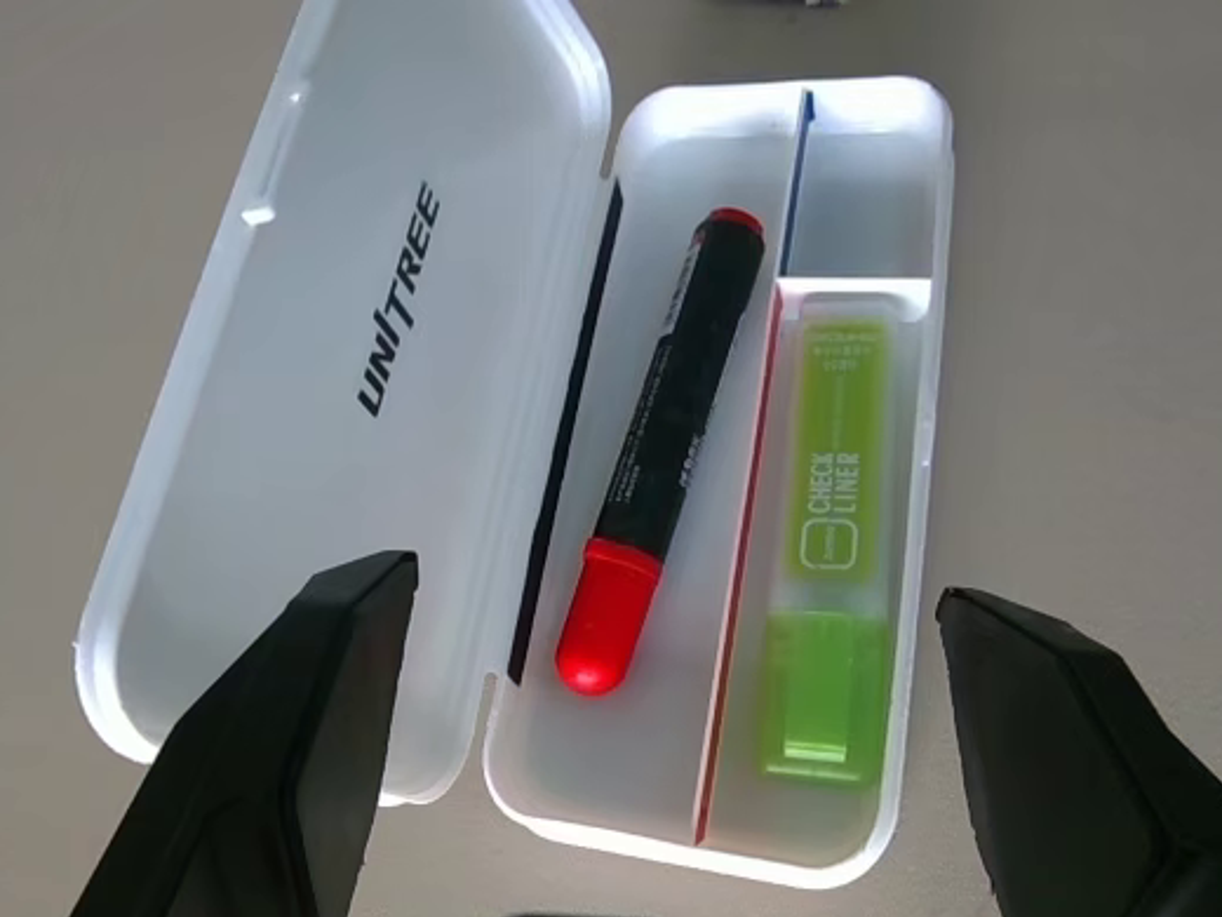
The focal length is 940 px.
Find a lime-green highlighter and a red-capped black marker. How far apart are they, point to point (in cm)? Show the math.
Lime-green highlighter: pixel (828, 553), depth: about 19.9 cm
Red-capped black marker: pixel (659, 459), depth: about 21.6 cm
Offset in the image plane: about 4.2 cm
Depth offset = 21.6 - 19.9 = 1.7 cm
Distance = sqrt(offset in the image plane^2 + depth offset^2) = sqrt(4.2^2 + 1.7^2) = 4.5 cm
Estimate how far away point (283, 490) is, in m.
0.163
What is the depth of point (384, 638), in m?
0.110
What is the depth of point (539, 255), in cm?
23.4
